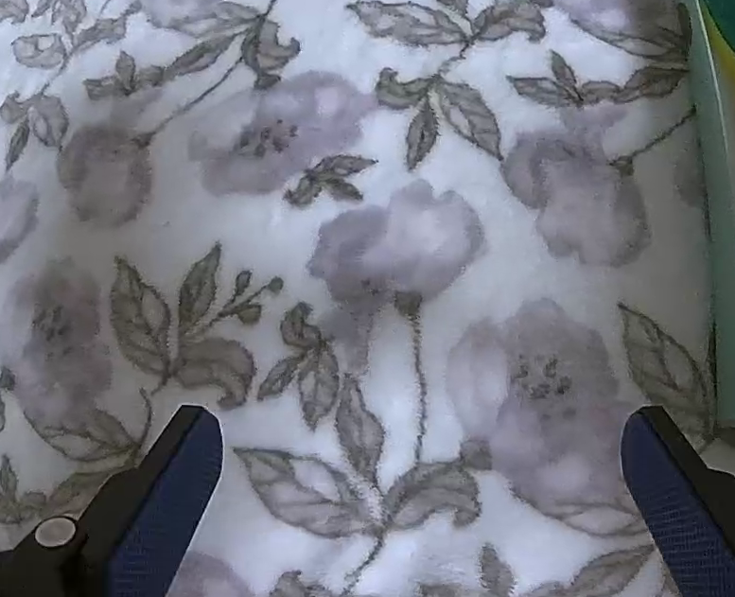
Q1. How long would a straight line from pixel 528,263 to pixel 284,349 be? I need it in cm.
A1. approximately 9.4 cm

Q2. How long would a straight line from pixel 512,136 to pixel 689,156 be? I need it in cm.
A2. approximately 7.6 cm

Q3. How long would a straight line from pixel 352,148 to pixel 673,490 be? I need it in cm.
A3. approximately 18.0 cm

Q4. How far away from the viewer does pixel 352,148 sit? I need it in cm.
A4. approximately 22.8 cm

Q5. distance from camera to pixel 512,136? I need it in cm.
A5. approximately 22.0 cm

